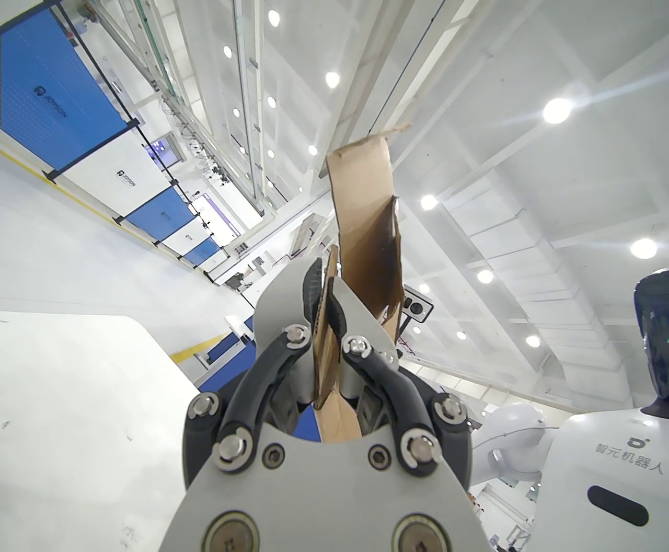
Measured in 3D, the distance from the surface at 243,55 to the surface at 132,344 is 16.2 feet.
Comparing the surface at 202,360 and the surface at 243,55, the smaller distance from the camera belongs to the surface at 202,360.
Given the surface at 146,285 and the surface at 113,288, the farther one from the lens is the surface at 146,285.
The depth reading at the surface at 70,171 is 8.7 feet.
